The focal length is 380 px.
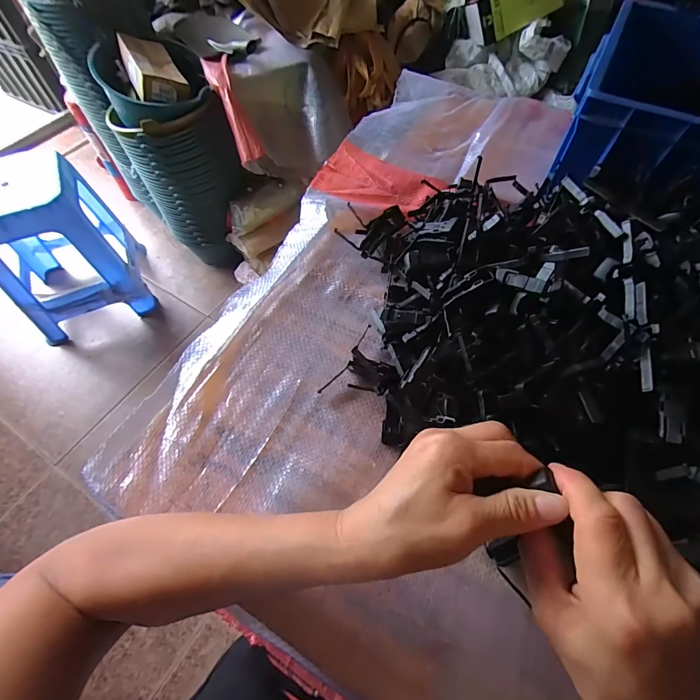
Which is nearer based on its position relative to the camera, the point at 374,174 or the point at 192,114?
the point at 374,174

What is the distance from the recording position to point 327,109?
1.139 metres

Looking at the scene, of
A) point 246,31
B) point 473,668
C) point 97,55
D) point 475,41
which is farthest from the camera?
point 475,41

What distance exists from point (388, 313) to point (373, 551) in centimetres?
21.7

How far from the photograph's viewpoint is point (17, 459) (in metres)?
1.002

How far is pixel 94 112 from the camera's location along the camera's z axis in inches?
46.80

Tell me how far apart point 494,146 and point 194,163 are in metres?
0.915

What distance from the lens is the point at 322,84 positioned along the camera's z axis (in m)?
1.107

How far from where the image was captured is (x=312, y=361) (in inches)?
14.49

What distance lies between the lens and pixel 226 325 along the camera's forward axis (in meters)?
0.379

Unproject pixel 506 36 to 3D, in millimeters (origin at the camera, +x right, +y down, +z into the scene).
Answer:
(486, -974, 1166)

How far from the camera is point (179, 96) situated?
0.983 metres

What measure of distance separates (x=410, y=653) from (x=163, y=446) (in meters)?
0.250

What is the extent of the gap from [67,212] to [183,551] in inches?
47.99

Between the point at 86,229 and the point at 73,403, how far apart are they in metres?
0.527

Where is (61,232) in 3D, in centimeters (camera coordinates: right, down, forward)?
(-84.0, -34.4, 109.4)

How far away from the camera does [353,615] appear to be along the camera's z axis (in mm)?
272

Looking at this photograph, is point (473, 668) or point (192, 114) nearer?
point (473, 668)

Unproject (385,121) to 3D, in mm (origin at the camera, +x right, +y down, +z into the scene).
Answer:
(52, -333, 546)

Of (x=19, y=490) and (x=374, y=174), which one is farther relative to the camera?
(x=19, y=490)

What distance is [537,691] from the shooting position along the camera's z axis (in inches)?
9.75

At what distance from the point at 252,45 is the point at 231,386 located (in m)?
1.096

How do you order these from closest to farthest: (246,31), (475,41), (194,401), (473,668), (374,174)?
(473,668) → (194,401) → (374,174) → (246,31) → (475,41)
